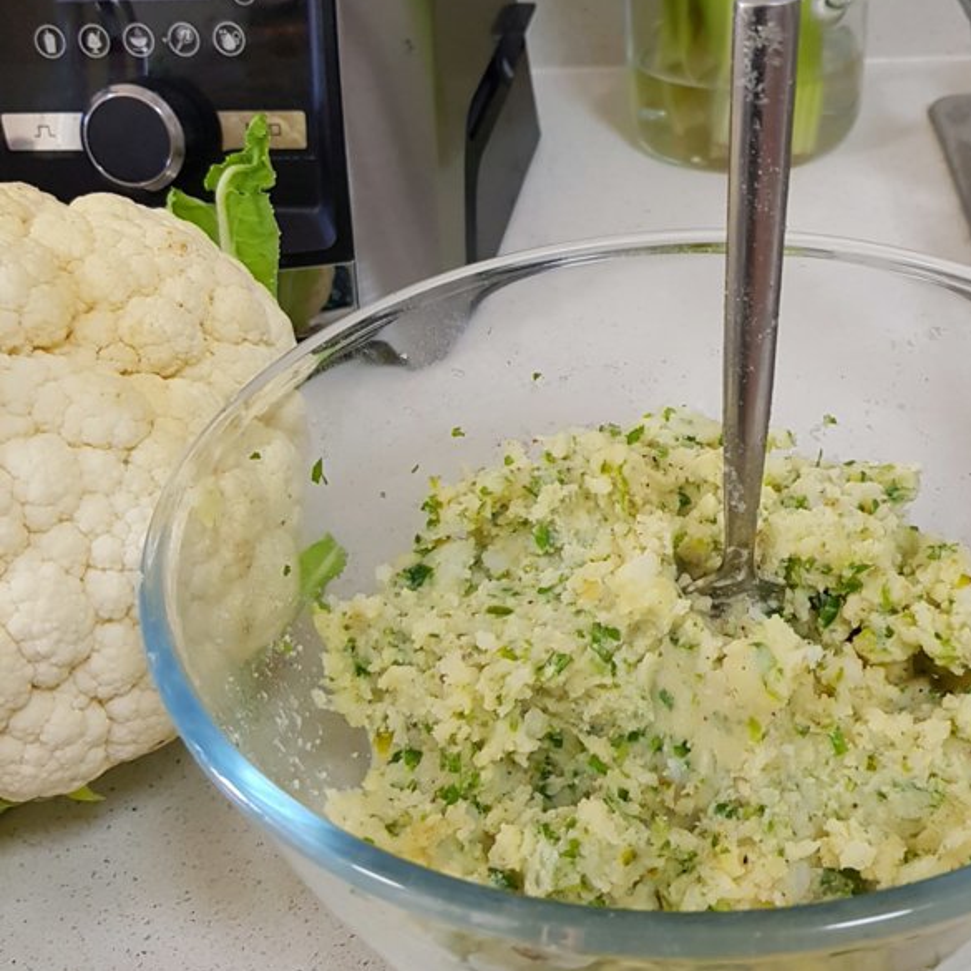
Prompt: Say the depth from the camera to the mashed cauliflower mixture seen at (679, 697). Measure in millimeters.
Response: 572 mm

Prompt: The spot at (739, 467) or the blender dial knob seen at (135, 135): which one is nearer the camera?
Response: the spot at (739, 467)

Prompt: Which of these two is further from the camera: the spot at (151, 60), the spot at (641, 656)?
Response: the spot at (151, 60)

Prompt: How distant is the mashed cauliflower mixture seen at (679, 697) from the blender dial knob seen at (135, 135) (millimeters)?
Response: 322 mm

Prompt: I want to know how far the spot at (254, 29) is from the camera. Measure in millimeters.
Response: 745 mm

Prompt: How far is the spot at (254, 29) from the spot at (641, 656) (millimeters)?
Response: 310 mm

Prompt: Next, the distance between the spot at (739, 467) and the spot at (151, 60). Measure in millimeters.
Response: 307 mm

